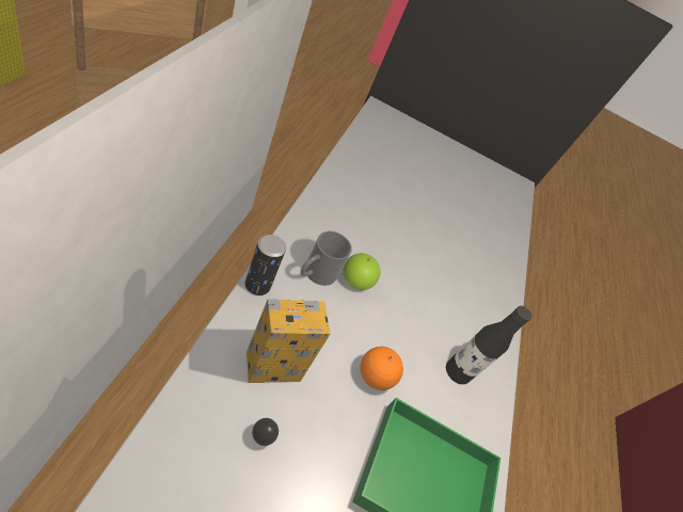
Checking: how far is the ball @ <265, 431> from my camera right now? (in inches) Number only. 30.0
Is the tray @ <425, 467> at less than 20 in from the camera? No.
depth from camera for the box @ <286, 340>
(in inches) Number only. 29.5
